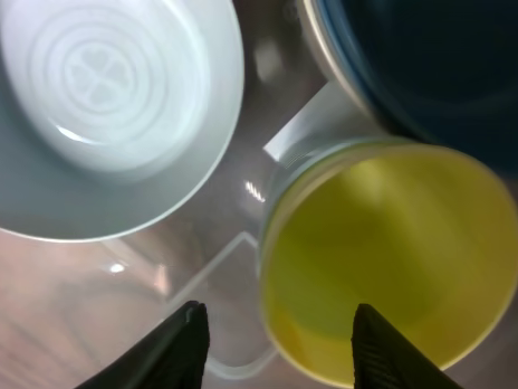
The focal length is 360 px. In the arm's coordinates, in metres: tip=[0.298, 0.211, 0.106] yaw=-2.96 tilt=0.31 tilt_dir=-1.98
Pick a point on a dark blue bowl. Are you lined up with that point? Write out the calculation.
Dark blue bowl: pixel (500, 76)
Going straight down, the gripper lands at: (240, 225)
Error right in the picture ≈ 0.135 m
Error up in the picture ≈ 0.083 m
Picture right, in the arm's axes = (cos(yaw), sin(yaw)) = (cos(-2.96), sin(-2.96)) = (-0.984, -0.181)
Picture up, in the arm's axes = (-sin(yaw), cos(yaw)) = (0.181, -0.984)
Move = error right * picture right + error up * picture up = 0.135 * (-0.984, -0.181) + 0.083 * (0.181, -0.984) = (-0.118, -0.106) m
New position = tip + move = (0.298, 0.211) + (-0.118, -0.106) = (0.180, 0.105) m
Length of the move = sqrt((-0.118)^2 + (-0.106)^2) = 0.159 m
Lined up (within 0.02 m)? 0.159 >= 0.02, so no
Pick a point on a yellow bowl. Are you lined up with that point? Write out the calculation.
Yellow bowl: pixel (372, 227)
Going straight down, the gripper lands at: (240, 225)
Error right in the picture ≈ 0.072 m
Error up in the picture ≈ 0.002 m
Picture right, in the arm's axes = (cos(yaw), sin(yaw)) = (cos(-2.96), sin(-2.96)) = (-0.984, -0.181)
Picture up, in the arm's axes = (-sin(yaw), cos(yaw)) = (0.181, -0.984)
Move = error right * picture right + error up * picture up = 0.072 * (-0.984, -0.181) + 0.002 * (0.181, -0.984) = (-0.070, -0.015) m
New position = tip + move = (0.298, 0.211) + (-0.070, -0.015) = (0.228, 0.196) m
Length of the move = sqrt((-0.070)^2 + (-0.015)^2) = 0.072 m
Lined up (within 0.02 m)? 0.072 >= 0.02, so no
